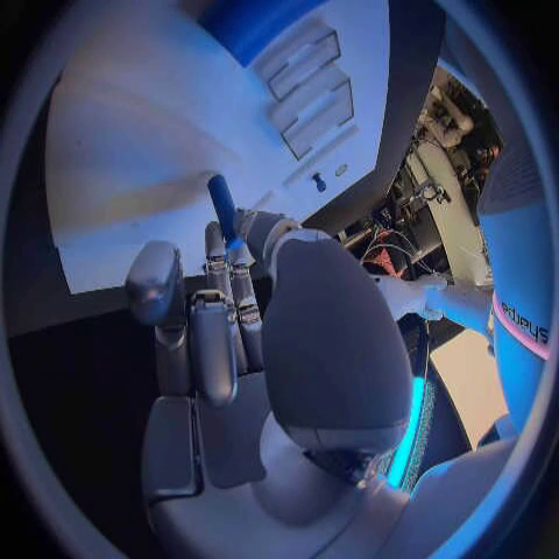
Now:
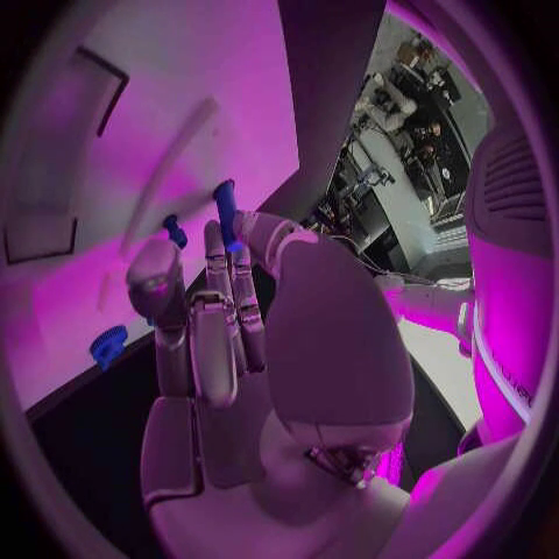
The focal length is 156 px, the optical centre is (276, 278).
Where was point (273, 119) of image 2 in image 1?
[371, 137]
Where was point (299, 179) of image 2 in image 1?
[372, 179]
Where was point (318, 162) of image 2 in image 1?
[386, 167]
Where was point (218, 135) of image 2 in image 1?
[351, 140]
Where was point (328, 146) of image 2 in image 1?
[394, 156]
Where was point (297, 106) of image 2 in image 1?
[383, 132]
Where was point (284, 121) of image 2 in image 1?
[376, 139]
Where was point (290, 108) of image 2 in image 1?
[380, 133]
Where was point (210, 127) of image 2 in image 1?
[351, 136]
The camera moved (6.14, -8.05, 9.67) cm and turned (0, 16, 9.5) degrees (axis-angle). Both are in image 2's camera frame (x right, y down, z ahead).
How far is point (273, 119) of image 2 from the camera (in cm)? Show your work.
Match in image 1: (371, 137)
Lens distortion: too large to triangulate
Depth by eye ≈ 9.9 cm
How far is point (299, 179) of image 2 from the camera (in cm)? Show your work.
Match in image 1: (372, 179)
Lens distortion: too large to triangulate
Depth by eye ≈ 25.3 cm
